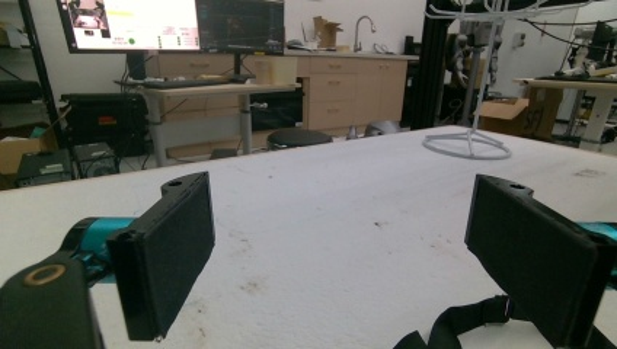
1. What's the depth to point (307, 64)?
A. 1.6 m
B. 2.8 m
B.
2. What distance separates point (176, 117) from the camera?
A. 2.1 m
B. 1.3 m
A.
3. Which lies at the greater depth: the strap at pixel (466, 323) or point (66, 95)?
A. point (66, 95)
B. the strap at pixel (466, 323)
A.
